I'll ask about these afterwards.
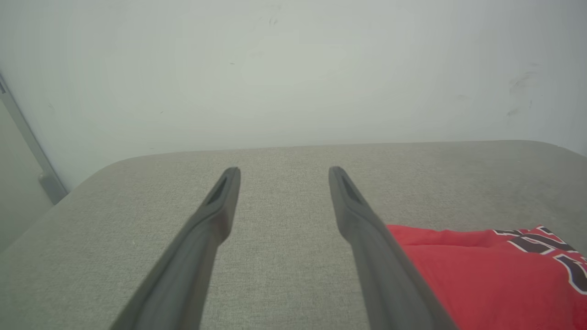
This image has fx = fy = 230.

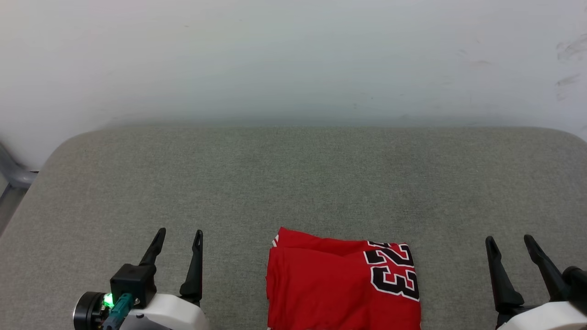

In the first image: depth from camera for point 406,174 39 cm
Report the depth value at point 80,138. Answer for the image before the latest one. 66 cm
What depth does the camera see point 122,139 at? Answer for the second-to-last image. 67 cm
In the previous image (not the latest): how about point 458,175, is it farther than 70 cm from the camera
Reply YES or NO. NO
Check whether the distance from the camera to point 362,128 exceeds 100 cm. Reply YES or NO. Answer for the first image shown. NO
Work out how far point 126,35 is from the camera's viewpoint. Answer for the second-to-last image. 53 cm
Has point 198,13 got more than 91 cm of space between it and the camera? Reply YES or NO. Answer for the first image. NO
